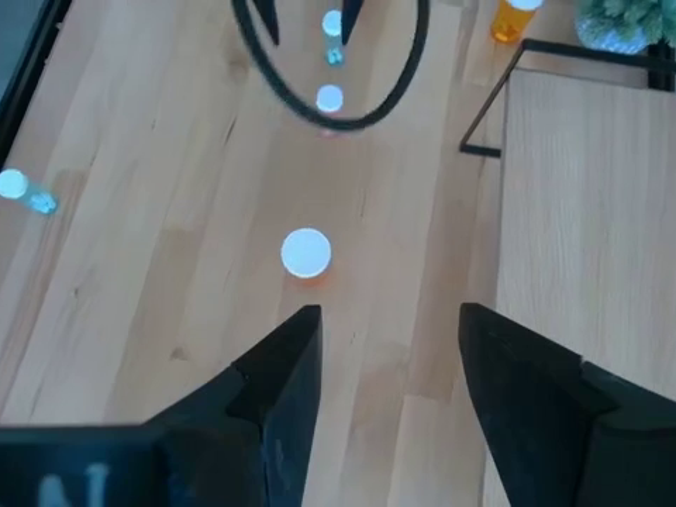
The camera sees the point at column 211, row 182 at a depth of 50.5 cm.
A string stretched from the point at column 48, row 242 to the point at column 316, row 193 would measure 28.6 cm.
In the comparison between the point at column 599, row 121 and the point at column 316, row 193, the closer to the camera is the point at column 599, row 121.
